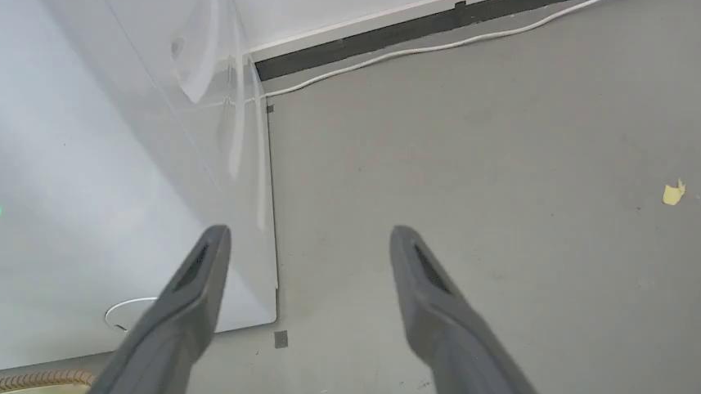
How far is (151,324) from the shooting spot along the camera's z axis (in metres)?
0.072

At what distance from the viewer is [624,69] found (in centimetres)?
67.4

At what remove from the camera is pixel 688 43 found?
692 millimetres

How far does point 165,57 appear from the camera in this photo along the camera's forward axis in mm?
289

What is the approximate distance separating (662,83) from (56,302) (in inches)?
33.27

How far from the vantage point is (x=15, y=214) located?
252 millimetres

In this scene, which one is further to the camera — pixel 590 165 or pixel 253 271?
pixel 590 165

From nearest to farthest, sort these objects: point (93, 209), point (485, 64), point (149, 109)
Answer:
point (149, 109) → point (93, 209) → point (485, 64)

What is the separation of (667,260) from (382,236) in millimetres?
317

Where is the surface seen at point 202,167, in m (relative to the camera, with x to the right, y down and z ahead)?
(-0.121, -0.025, 0.313)

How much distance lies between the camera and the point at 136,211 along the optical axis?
27.2 centimetres

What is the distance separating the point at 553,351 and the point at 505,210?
0.185 meters

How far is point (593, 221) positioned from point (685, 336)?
0.152 m

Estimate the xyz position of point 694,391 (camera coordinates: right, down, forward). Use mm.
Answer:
(321, 183, 394)

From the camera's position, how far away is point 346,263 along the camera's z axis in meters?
0.529

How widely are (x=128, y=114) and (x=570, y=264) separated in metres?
0.486

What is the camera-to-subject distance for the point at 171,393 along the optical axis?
6.4 cm

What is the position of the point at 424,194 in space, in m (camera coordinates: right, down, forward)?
(0.102, -0.004, 0.582)

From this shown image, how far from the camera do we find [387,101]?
0.709 meters

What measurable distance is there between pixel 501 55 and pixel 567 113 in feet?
0.552

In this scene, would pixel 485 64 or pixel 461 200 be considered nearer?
pixel 461 200

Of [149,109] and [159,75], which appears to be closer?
[149,109]

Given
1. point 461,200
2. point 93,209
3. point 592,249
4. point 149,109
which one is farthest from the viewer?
point 461,200
